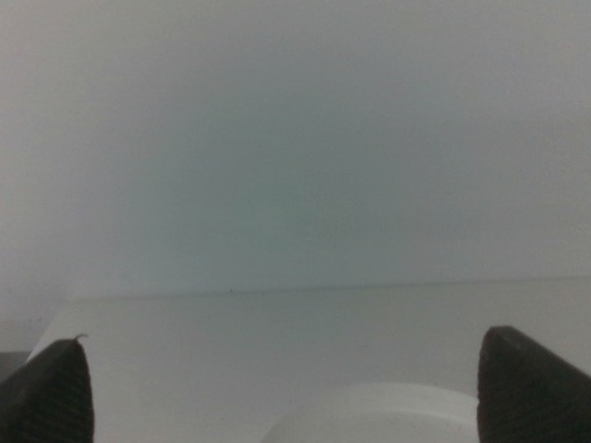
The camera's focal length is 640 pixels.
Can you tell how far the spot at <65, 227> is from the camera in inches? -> The camera is separated from the spot at <65, 227> by 25.4 inches.
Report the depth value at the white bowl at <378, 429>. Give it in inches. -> The image puts the white bowl at <378, 429> at a depth of 17.8 inches.
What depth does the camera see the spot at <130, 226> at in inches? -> The depth of the spot at <130, 226> is 25.5 inches.
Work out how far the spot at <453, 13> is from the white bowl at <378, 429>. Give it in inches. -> The spot at <453, 13> and the white bowl at <378, 429> are 14.7 inches apart.
